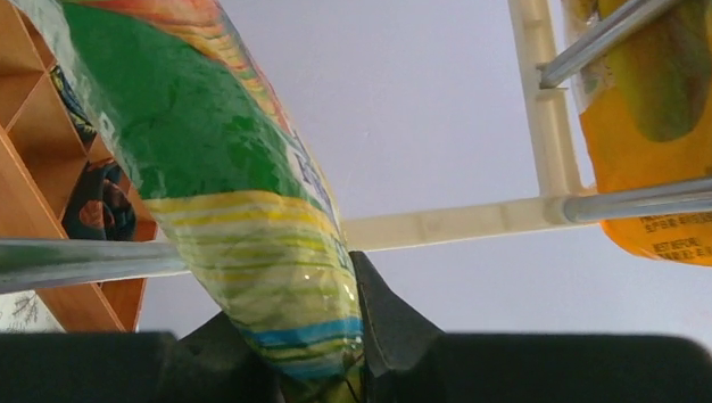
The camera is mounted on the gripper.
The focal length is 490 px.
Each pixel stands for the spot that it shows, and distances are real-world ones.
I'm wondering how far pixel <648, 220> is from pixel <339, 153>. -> 21.1 inches
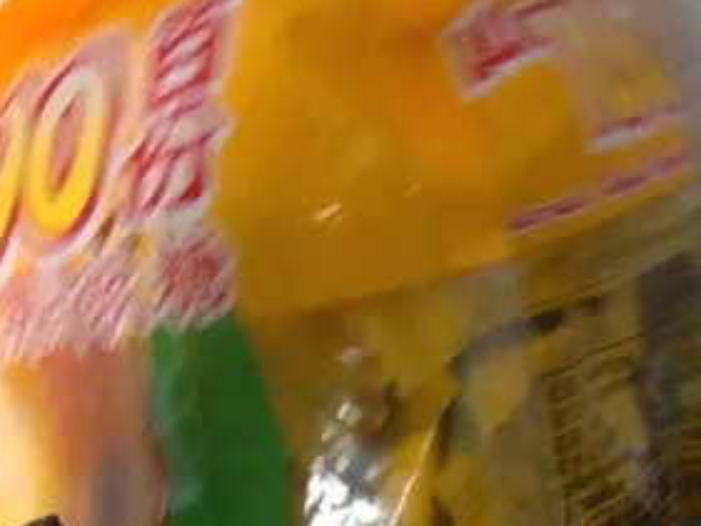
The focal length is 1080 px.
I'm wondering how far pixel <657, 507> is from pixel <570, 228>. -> 1.5 inches
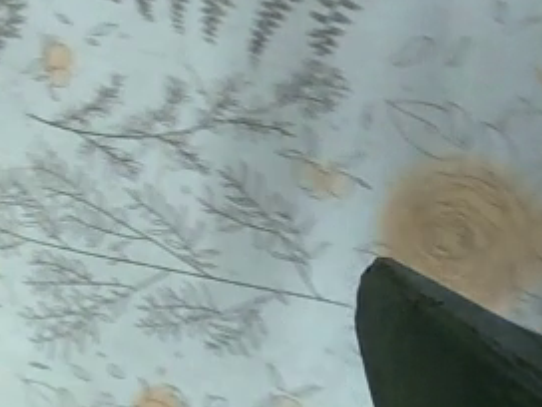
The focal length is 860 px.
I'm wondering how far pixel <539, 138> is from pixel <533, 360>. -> 6.5 inches
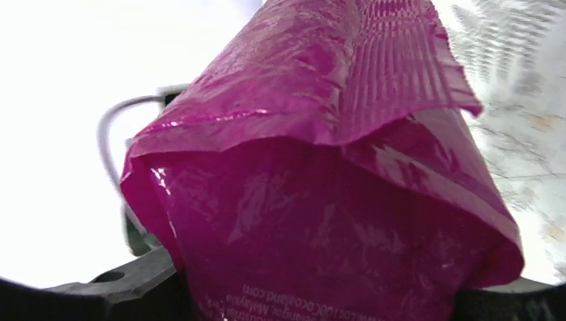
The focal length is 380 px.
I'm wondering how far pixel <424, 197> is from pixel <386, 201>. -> 0.3 inches
